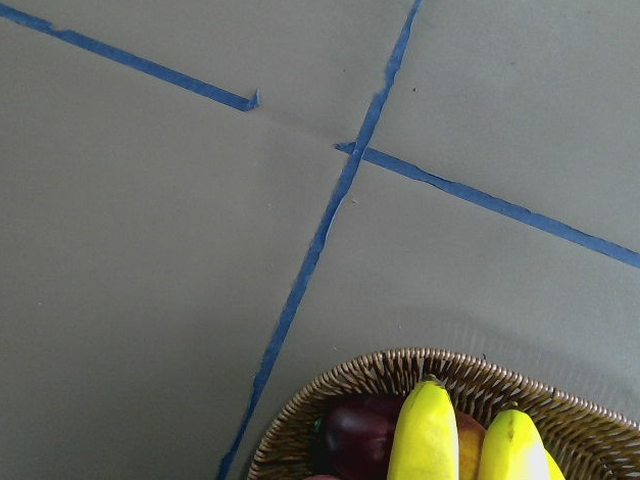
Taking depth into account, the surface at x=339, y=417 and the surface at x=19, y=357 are 26.7 cm apart.
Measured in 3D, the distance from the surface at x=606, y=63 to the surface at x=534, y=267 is 15.6 cm.
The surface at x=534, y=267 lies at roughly 34.1 cm from the camera.
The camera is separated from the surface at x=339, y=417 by 30.2 cm.
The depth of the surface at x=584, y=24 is 34.1 cm.
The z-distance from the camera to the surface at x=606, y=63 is 33.9 cm.
